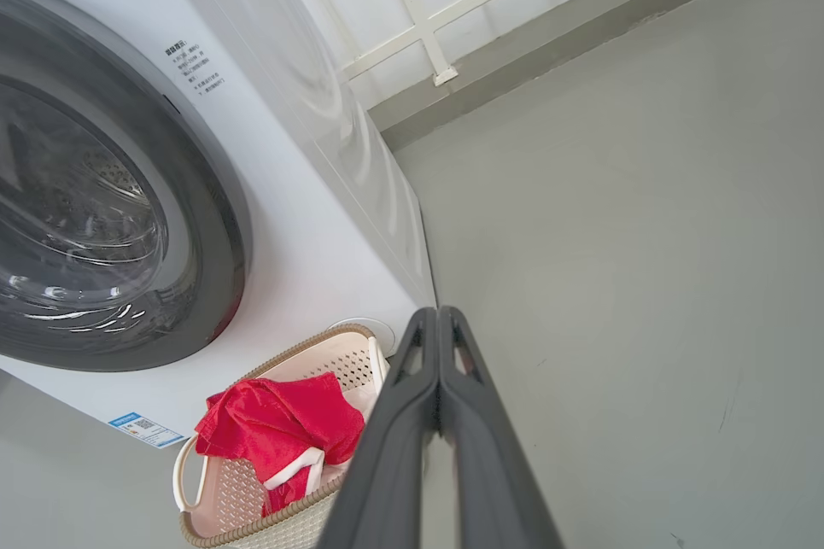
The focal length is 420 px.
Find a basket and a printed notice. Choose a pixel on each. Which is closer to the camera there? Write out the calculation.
Basket: at (220, 517), depth ~ 56.0 cm
Printed notice: at (137, 425), depth ~ 78.7 cm
Comparison: 56.0 < 78.7
Closer: basket
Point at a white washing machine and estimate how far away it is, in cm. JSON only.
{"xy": [57, 167], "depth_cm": 47.0}
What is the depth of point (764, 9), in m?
0.954
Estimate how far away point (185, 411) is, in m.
0.764
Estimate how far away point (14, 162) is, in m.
0.456
